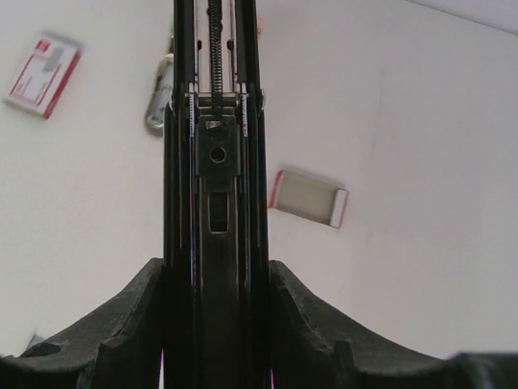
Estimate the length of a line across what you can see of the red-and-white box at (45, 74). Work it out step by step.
Actual span ≈ 3.9 cm
Edges: (23, 63), (65, 84)
Apparent span = sqrt((65 - 23)^2 + (84 - 63)^2) = 47 px
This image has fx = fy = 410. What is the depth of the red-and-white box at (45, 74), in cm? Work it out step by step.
Depth = focal length * actual span / apparent span = 410 * 3.9 / 47 = 34.0 cm
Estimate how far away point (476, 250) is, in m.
0.401
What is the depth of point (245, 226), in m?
0.119
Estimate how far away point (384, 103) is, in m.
0.413
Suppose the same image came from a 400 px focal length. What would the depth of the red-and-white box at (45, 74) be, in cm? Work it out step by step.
Depth = focal length * actual span / apparent span = 400 * 3.9 / 47 = 33.2 cm
